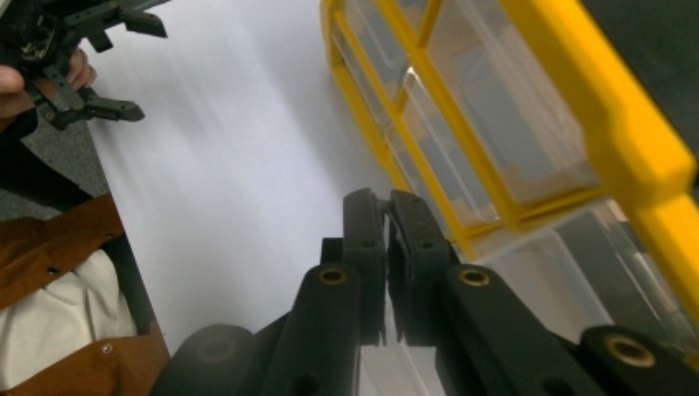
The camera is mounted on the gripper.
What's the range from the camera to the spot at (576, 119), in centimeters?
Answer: Roughly 12.5 centimeters
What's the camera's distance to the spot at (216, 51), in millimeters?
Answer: Roughly 465 millimeters
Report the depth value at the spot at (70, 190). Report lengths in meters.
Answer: Roughly 0.601 meters
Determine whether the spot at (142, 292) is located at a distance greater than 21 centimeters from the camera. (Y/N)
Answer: Y
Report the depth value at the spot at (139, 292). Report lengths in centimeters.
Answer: Roughly 49.3 centimeters
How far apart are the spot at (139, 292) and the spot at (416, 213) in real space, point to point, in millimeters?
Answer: Roughly 522 millimeters
